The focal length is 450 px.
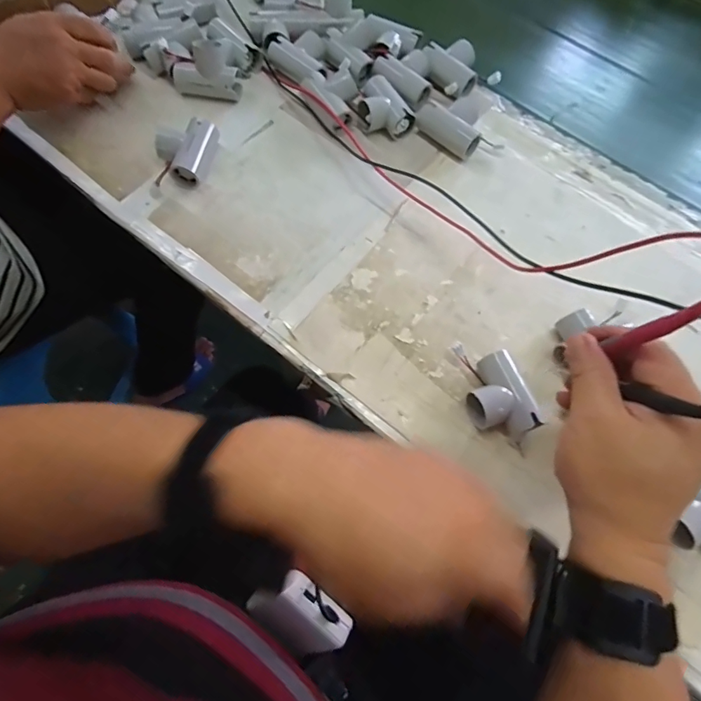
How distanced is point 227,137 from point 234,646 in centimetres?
51.2

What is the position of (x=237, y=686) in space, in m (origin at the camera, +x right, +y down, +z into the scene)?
(-0.073, 0.219, 0.290)

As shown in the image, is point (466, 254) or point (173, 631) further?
point (466, 254)

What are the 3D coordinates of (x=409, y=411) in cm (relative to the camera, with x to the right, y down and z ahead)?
(5.5, 5.7, 41.5)

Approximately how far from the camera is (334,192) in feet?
1.66

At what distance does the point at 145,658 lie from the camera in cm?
27.5

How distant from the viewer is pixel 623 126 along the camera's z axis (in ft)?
1.97

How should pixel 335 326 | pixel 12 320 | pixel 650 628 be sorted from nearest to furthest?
pixel 650 628 → pixel 335 326 → pixel 12 320

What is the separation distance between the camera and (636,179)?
1.766ft

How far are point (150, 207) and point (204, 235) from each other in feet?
0.23

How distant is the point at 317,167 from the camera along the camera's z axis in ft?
1.72

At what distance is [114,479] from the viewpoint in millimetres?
292

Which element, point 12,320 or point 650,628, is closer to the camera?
point 650,628

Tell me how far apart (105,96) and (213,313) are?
675 mm

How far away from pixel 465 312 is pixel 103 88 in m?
0.50

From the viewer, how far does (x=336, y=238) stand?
48.0 centimetres

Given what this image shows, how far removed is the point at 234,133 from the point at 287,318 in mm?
259

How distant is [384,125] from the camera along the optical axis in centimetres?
53.2

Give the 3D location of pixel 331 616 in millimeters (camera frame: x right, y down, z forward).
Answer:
(-15, 208, 349)

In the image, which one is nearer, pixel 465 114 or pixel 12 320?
pixel 465 114

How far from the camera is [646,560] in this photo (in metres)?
0.23

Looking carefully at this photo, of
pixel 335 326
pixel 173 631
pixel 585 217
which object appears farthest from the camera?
pixel 585 217

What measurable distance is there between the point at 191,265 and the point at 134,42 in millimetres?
315
